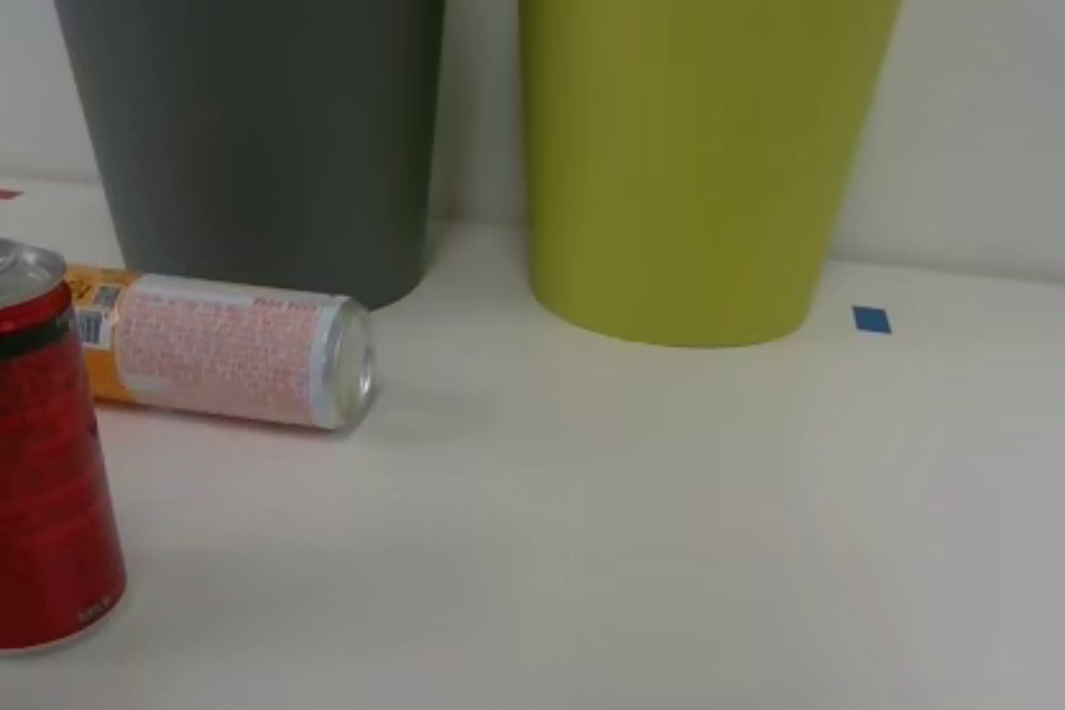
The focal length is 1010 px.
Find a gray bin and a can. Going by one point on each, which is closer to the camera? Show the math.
Gray bin: pixel (254, 14), depth ≈ 41.2 cm
Can: pixel (39, 542), depth ≈ 26.5 cm
Depths: 26.5 < 41.2
Answer: can
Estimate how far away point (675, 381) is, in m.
0.473
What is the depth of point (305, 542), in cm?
34.2
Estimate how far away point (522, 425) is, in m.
0.424
